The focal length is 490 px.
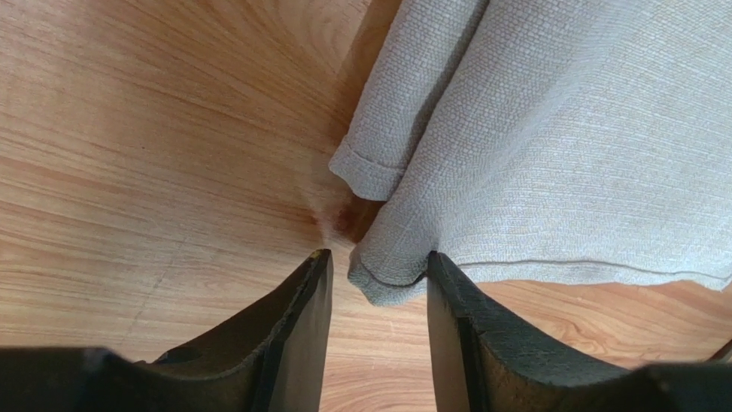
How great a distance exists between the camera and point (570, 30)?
115 mm

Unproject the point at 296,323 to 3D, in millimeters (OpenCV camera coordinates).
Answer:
(-13, 21, 90)

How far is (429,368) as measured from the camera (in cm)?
23.0

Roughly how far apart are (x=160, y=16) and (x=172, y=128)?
1.00 inches

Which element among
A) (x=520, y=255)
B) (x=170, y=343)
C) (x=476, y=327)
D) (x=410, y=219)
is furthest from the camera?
(x=520, y=255)

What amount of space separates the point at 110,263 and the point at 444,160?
9.3cm

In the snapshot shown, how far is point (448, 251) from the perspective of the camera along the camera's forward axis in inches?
6.26

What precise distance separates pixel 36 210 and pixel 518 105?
0.393ft

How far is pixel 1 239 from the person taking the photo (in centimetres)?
11.7

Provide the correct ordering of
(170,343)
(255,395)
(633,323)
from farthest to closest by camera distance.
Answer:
(633,323)
(170,343)
(255,395)

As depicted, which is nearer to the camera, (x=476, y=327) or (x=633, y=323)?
(x=476, y=327)

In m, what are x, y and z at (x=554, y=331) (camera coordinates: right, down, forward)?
(0.099, 0.066, 0.253)

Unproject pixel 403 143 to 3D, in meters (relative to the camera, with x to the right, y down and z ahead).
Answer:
(0.010, -0.017, 0.129)

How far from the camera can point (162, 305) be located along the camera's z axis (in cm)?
14.8

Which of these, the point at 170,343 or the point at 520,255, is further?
the point at 520,255

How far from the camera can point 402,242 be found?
0.14 m

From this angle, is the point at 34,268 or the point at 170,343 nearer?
the point at 34,268

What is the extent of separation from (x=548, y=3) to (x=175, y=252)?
114 mm

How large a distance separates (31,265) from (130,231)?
0.082 ft

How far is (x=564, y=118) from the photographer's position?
0.15m

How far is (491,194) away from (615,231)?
81mm

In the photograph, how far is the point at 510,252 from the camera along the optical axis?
0.18 meters

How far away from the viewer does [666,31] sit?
0.464ft
